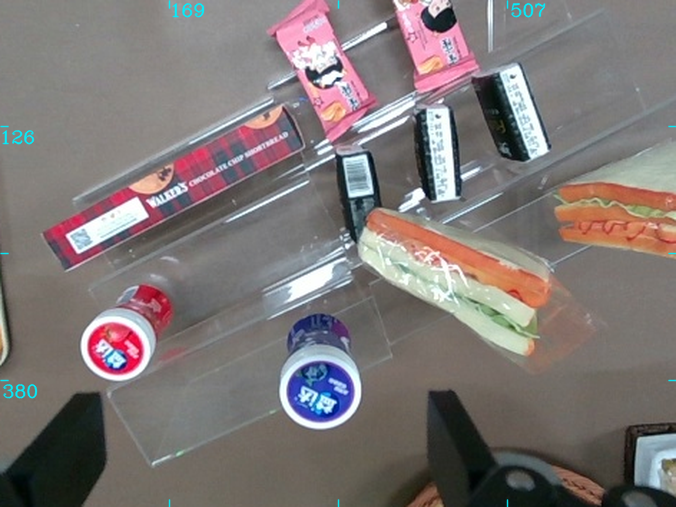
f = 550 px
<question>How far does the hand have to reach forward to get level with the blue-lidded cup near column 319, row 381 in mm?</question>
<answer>200 mm</answer>
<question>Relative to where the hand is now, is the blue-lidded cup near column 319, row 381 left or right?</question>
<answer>right</answer>
